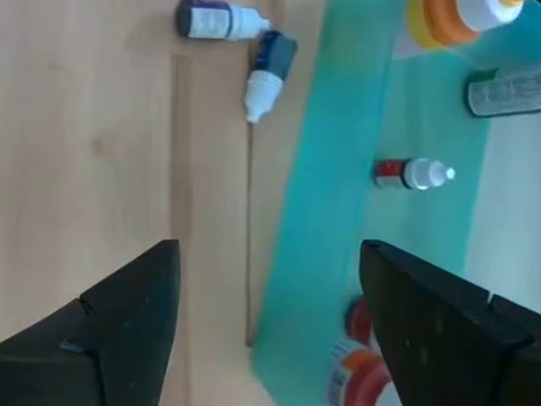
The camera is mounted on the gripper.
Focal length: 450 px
How far is the surface at (142, 73) from where the picture was taken?

I'd say 210 mm.

Tell me which of the surface at (474, 175) and the surface at (97, 21) sits nearer to the lens.

The surface at (97, 21) is the nearer one.

How far does the surface at (264, 321) sit from the surface at (97, 21)?

That's roughly 174 mm.

